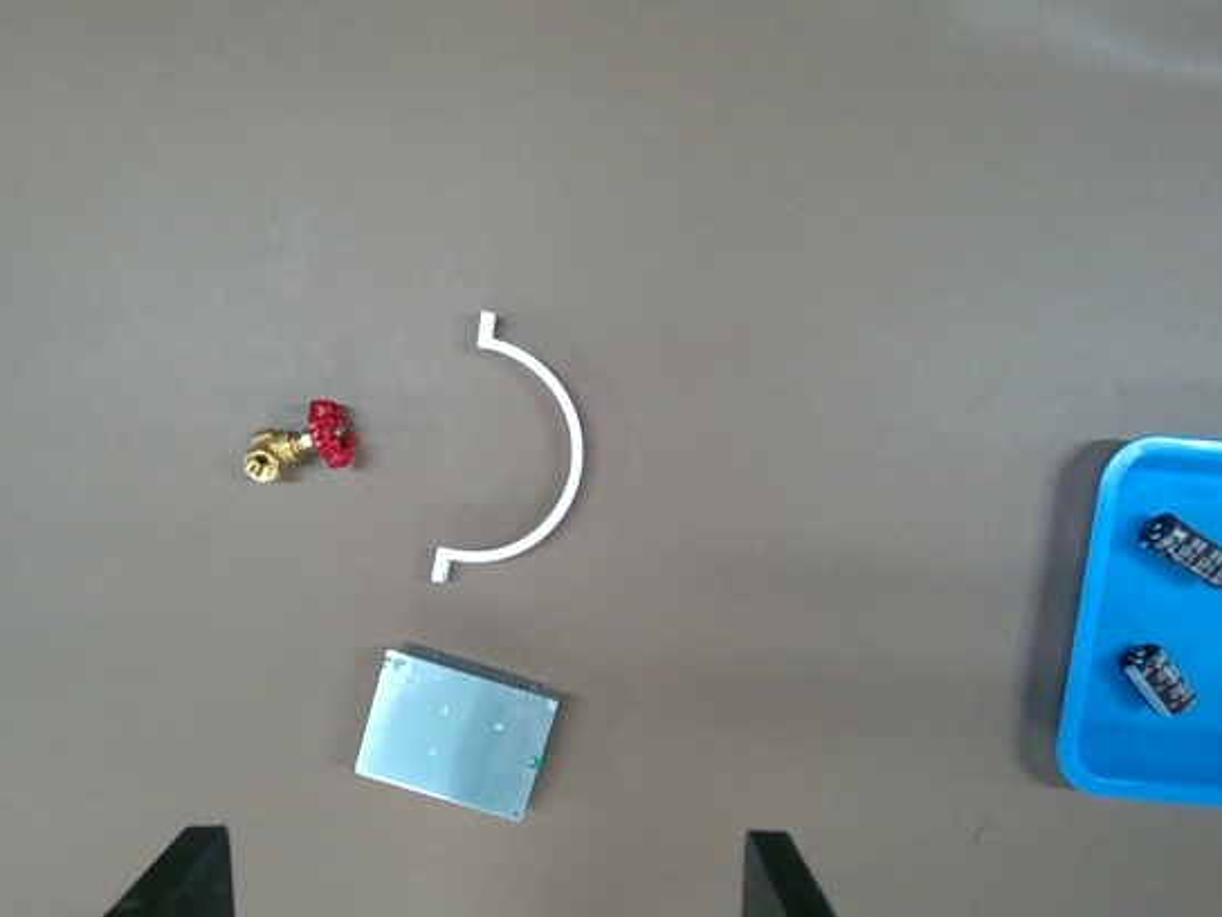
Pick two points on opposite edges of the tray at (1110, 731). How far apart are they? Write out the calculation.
Actual size ≈ 26.5 cm
Opposite edges: (1154, 437), (1154, 801)
Apparent size = 801 − 437 = 364 px
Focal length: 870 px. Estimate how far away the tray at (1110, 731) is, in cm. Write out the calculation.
Distance = focal length × actual size ÷ apparent size = 870 × 26.5 ÷ 364 = 63.3 cm
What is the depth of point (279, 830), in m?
0.69
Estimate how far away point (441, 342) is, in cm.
63.9
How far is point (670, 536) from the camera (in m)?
0.65
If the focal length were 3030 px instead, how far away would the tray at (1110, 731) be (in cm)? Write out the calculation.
Distance = focal length × actual size ÷ apparent size = 3030 × 26.5 ÷ 364 = 220.6 cm
